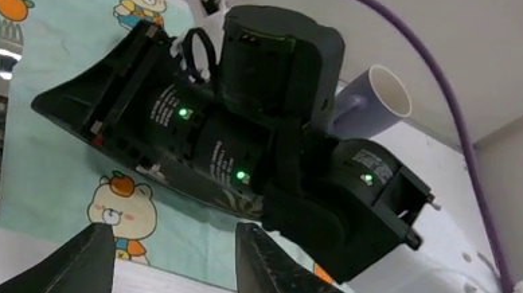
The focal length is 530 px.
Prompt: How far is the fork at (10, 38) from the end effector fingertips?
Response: 41.2 cm

